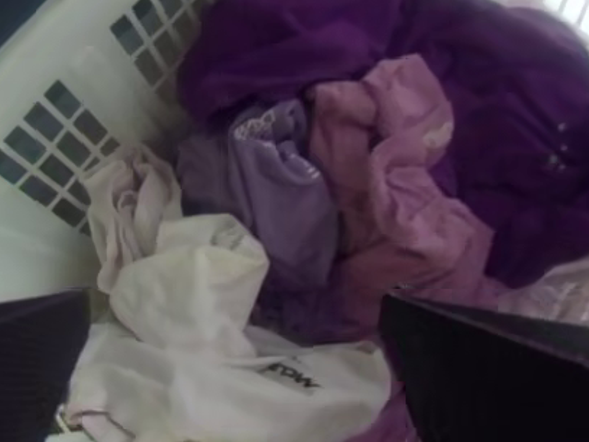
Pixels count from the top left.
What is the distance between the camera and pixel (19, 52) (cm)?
26.6 cm

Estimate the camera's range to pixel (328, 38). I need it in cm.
31.3 cm

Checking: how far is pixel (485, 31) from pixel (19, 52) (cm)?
32.3 cm

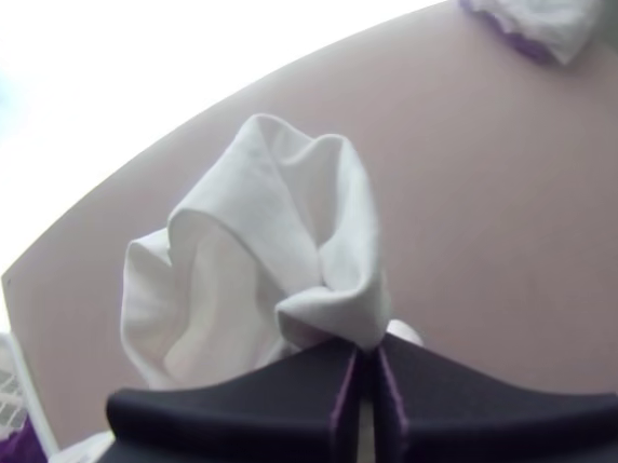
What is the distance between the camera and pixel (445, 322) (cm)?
35.7 cm

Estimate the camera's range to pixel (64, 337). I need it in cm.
39.9 cm

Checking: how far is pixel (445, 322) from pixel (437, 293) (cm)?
3.3 cm

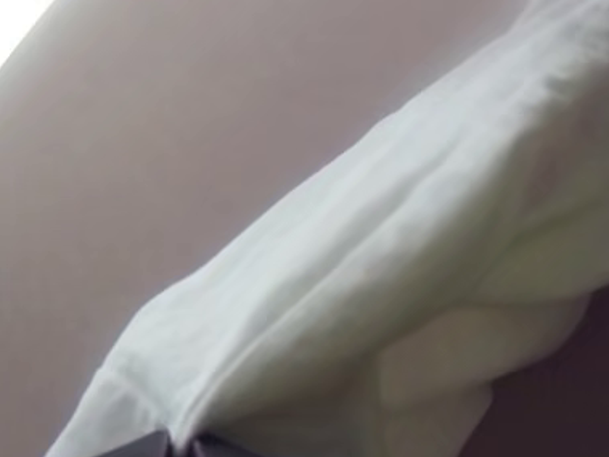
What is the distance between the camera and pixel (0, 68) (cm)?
49.7 cm

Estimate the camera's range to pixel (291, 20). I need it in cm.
41.0 cm

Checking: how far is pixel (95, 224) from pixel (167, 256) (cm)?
7.1 cm

